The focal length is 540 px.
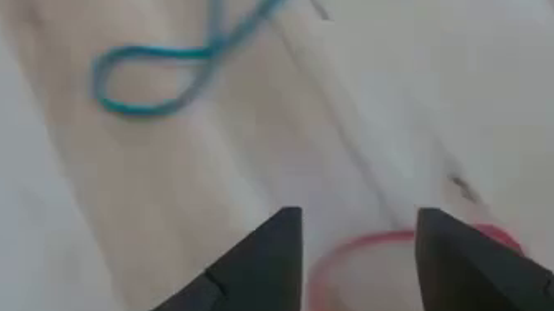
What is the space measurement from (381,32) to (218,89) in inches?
2.35

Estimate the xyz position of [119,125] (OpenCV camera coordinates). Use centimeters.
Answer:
(-4.7, -0.9, 16.2)

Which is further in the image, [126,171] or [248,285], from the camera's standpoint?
[126,171]

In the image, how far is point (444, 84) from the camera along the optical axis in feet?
0.58

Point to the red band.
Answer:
(360, 267)

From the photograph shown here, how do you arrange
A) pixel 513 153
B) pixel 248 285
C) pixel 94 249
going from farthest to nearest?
pixel 513 153, pixel 94 249, pixel 248 285

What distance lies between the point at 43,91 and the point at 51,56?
12mm

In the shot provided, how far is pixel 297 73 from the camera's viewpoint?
0.568 feet

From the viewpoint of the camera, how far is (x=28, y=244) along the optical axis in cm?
14.9

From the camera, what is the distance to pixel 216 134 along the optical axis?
164 millimetres

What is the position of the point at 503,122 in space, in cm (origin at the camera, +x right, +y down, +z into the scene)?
(7.6, -1.1, 17.5)

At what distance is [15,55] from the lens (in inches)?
6.54

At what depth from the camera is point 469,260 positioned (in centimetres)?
7.9

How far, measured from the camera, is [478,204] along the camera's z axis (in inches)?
6.47

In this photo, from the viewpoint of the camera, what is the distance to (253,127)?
6.52 inches

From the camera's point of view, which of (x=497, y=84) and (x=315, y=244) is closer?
(x=315, y=244)

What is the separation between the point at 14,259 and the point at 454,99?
0.460 feet

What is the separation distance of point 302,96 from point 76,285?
0.09 metres
